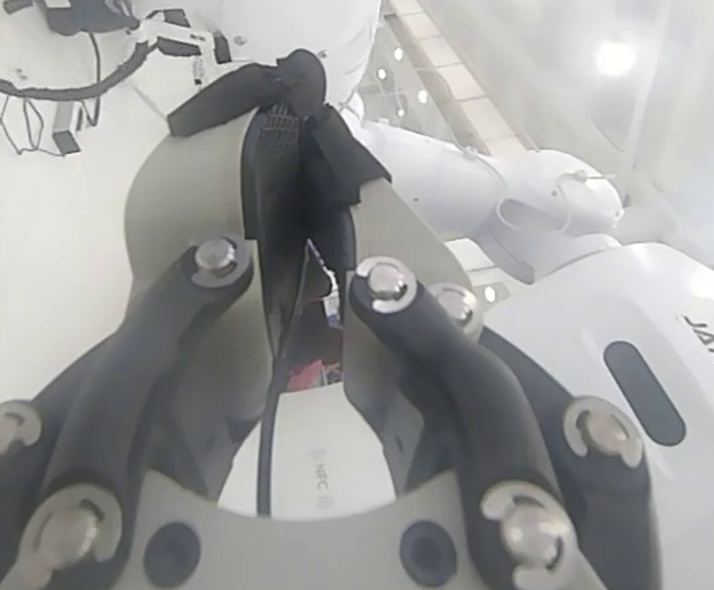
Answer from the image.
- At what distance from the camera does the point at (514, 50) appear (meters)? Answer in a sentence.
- Measured from the camera, the point at (514, 50) is 5.25 metres away.
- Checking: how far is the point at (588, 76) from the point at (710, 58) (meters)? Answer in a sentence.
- The direct distance between the point at (588, 76) and the point at (710, 58) works out to 1.03 metres.
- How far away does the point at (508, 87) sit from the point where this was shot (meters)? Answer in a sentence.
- The point at (508, 87) lies at roughly 5.33 metres from the camera.
